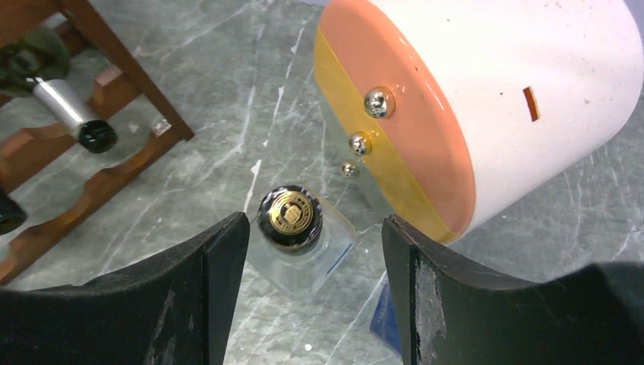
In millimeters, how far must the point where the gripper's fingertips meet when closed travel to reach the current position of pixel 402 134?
126

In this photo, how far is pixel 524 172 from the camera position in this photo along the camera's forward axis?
0.736 ft

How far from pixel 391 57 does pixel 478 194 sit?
4.14 inches

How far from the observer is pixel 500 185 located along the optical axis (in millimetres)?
217

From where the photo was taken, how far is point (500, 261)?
42.0cm

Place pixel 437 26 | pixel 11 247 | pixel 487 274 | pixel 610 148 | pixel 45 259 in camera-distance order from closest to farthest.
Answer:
pixel 487 274
pixel 437 26
pixel 11 247
pixel 45 259
pixel 610 148

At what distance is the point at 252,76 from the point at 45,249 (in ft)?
1.106

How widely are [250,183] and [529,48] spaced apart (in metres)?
0.333

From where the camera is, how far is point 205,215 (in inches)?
16.44

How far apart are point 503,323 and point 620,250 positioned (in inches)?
20.82

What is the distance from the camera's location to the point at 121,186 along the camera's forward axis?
0.415 metres

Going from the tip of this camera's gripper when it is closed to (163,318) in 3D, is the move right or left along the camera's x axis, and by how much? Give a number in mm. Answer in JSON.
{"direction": "left", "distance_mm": 31}

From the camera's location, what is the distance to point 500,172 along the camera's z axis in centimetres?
21.2

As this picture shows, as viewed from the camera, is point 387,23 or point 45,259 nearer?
point 387,23

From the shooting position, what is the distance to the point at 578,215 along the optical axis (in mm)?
443

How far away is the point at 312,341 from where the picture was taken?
1.254ft

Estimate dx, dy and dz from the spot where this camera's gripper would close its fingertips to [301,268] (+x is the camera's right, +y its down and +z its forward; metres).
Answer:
(-0.011, 0.037, 0.063)

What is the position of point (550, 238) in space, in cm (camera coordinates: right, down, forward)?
(29.5, 7.6, 43.2)

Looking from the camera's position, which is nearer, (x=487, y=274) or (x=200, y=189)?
(x=487, y=274)

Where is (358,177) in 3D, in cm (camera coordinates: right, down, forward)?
(3.7, -0.4, 39.1)

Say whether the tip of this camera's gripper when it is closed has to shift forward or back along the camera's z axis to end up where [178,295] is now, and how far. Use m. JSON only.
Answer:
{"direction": "back", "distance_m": 0.068}

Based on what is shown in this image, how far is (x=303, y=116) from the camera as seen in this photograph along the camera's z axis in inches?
18.26

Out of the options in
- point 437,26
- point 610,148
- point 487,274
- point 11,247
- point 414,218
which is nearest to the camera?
point 487,274

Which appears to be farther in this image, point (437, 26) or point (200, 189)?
point (200, 189)

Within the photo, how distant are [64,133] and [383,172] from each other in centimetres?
29.7

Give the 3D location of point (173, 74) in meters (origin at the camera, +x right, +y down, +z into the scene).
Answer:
(-0.223, -0.153, 0.473)

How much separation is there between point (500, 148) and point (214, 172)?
1.132 feet
